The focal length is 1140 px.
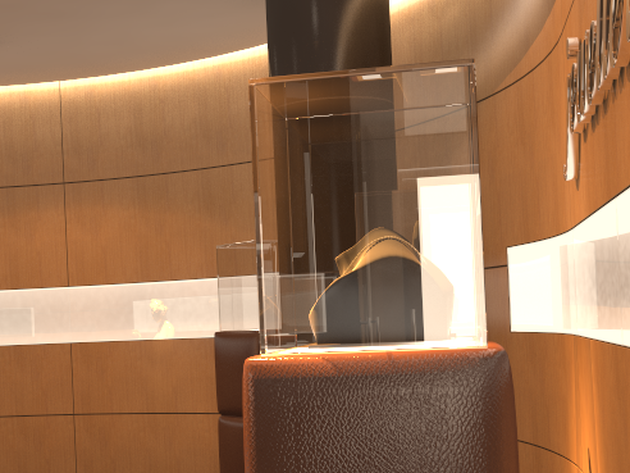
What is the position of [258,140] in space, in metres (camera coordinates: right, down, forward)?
(-0.10, -0.17, 2.07)

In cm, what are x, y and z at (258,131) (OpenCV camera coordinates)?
(-10, -19, 207)

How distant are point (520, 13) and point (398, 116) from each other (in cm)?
345

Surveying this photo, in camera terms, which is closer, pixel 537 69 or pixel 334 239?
pixel 334 239

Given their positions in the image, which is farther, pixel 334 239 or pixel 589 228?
pixel 589 228

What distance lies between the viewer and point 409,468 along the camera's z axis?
1.96m

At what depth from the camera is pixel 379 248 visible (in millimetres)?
2030

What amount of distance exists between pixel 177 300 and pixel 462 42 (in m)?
2.85

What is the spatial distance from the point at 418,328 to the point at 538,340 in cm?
326

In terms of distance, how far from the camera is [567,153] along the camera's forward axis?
4021 millimetres

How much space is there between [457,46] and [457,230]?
418cm

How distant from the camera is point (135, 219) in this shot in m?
7.94

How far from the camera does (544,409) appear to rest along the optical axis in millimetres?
5091

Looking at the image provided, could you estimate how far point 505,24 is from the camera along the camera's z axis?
18.1 ft

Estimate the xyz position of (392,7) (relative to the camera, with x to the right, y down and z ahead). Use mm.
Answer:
(431, -1298, 6642)

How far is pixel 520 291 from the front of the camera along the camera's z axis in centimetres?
540

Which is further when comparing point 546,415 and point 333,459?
point 546,415

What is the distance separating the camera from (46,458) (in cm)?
797

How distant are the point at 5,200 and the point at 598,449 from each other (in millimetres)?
5437

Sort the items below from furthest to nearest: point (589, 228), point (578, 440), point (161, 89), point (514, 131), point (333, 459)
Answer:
1. point (161, 89)
2. point (514, 131)
3. point (578, 440)
4. point (589, 228)
5. point (333, 459)

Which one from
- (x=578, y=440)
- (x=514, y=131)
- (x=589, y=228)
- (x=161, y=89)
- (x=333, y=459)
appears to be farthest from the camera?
(x=161, y=89)

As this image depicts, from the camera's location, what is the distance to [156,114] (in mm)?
7918

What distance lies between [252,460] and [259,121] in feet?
2.00
